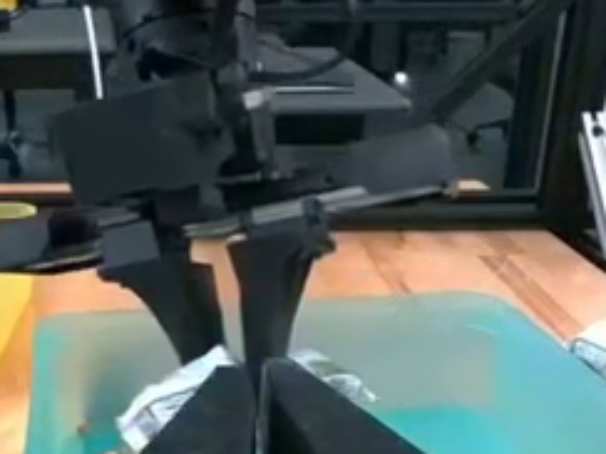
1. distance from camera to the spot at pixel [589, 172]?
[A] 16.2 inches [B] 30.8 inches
B
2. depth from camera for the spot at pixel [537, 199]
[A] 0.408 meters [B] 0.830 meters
B
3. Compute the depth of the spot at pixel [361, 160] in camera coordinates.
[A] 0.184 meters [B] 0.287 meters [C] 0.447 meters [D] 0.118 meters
B
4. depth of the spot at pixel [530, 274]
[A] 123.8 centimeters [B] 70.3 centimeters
B
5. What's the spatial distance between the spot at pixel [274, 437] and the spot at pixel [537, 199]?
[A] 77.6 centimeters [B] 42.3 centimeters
A
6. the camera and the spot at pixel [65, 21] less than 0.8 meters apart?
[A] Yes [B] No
B
